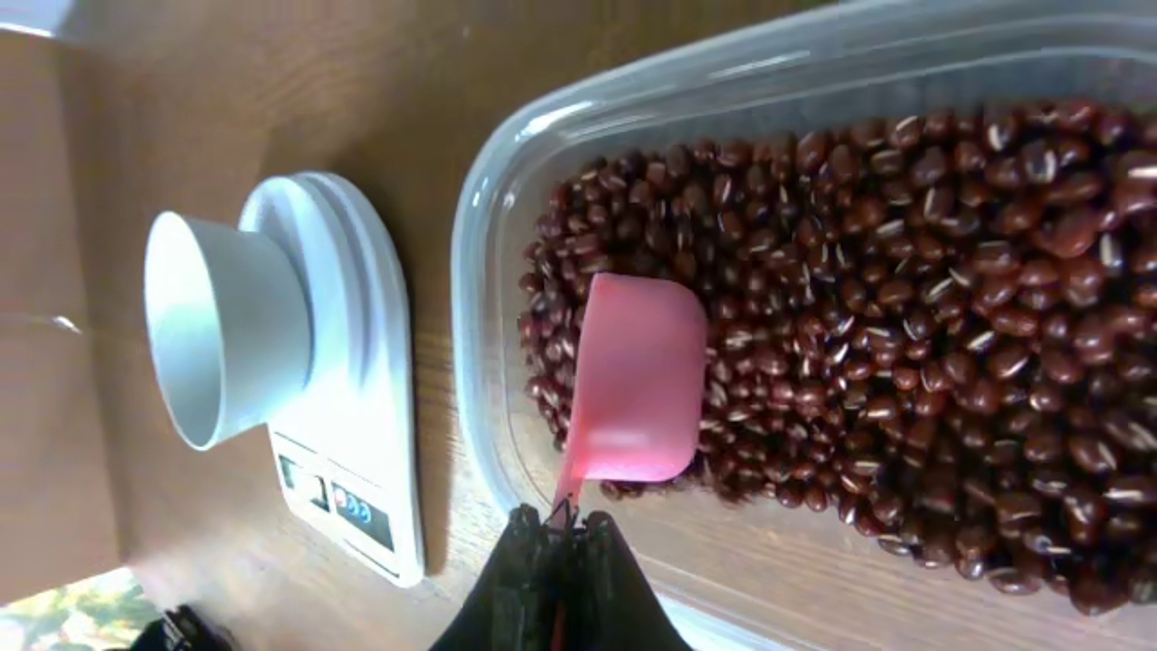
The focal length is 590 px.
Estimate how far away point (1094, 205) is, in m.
0.094
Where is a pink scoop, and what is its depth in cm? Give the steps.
Location: (637, 407)
Edges: (576, 387), (701, 407)
Apparent size = √((701 − 576)² + (407 − 387)²) = 127 px
Real size ≈ 2.7 cm
Depth = focal length × real size / apparent size = 590 × 2.7 / 127 = 12.5 cm
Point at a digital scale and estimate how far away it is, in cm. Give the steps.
Location: (344, 427)
Edges: (309, 172), (367, 564)
Apparent size = √((367 − 309)² + (564 − 172)²) = 396 px
Real size ≈ 22.4 cm
Depth = focal length × real size / apparent size = 590 × 22.4 / 396 = 33.4 cm
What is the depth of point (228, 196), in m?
0.467
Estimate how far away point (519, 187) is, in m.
0.150
